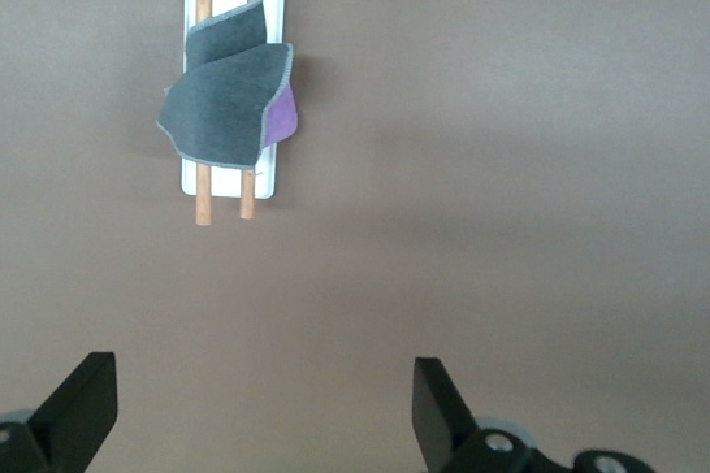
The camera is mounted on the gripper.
Question: is it lined up with the grey towel @ (213,112) within 5.1 centimetres or not
Answer: nope

Question: Tell me whether the jaws would still fall short of the grey towel @ (213,112) once pushed 70 centimetres along their axis.
Answer: nope

